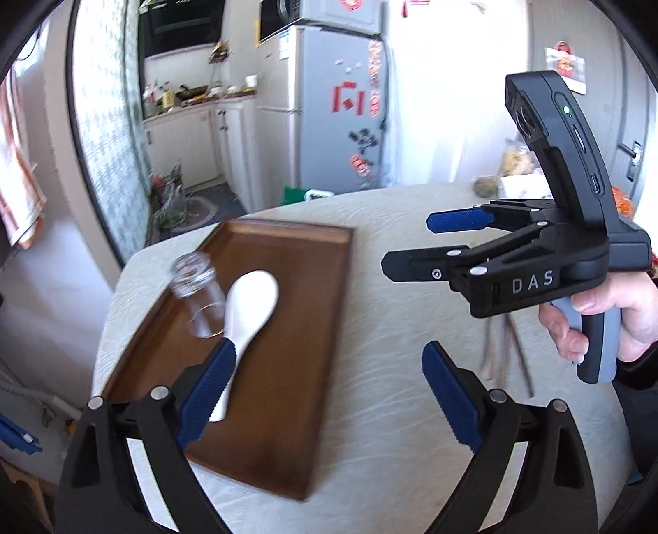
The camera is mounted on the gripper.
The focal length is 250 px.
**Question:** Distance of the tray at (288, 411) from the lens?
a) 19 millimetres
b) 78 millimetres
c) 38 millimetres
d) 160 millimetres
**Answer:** d

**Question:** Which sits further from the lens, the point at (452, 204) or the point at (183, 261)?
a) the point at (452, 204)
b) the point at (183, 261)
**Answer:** a

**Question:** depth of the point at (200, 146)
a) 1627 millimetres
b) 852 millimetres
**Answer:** a

